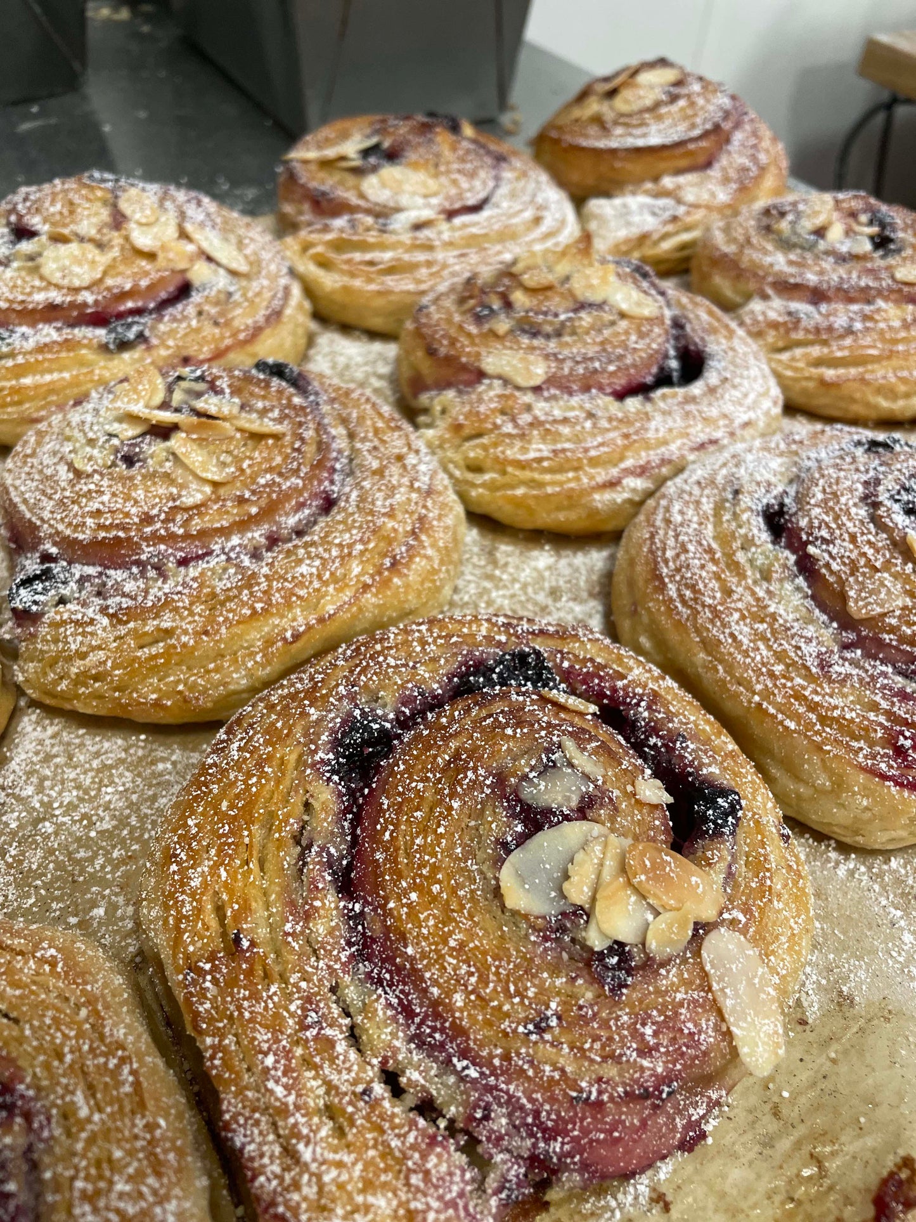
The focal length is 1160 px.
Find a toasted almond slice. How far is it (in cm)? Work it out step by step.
Pixel: (745, 999)
Opposite edges: (719, 926), (771, 1072)
Span in pixels = √((771 − 719)² + (1072 − 926)²) = 155 px
Physical span ≈ 2.3 cm
Distance = focal length × physical span ÷ span in pixels = 1160 × 2.3 ÷ 155 = 17.2 cm
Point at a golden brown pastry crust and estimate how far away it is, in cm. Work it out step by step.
Pixel: (578, 387)
Opposite edges: (402, 387), (776, 387)
Span in pixels = 776 − 402 = 374 px
Physical span ≈ 8.5 cm
Distance = focal length × physical span ÷ span in pixels = 1160 × 8.5 ÷ 374 = 26.4 cm
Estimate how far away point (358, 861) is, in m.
0.185
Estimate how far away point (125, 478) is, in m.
0.228
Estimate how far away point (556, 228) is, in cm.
31.8
